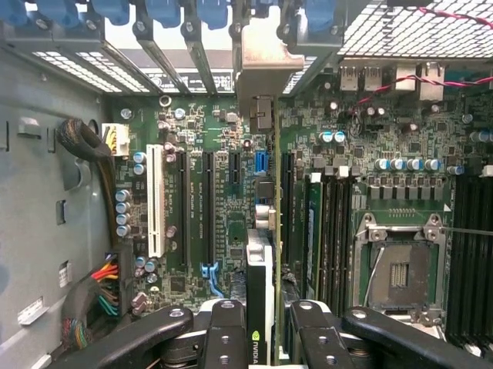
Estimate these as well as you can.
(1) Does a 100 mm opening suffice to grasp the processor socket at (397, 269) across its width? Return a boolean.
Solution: true
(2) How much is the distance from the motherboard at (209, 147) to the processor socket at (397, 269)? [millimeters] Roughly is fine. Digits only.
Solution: 183
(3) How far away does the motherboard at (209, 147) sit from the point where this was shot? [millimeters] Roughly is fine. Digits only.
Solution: 239
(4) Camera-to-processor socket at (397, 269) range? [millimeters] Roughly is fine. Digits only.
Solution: 249
